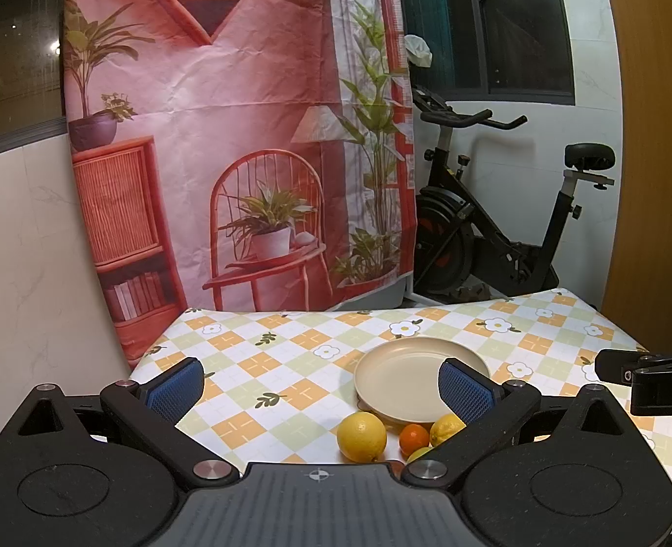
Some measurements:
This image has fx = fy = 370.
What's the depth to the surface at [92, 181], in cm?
71.5
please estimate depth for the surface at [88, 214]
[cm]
72.8
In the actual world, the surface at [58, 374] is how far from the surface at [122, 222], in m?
0.679
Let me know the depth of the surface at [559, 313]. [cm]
65.9
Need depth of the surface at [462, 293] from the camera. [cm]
165.5
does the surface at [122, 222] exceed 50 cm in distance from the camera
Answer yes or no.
Yes.
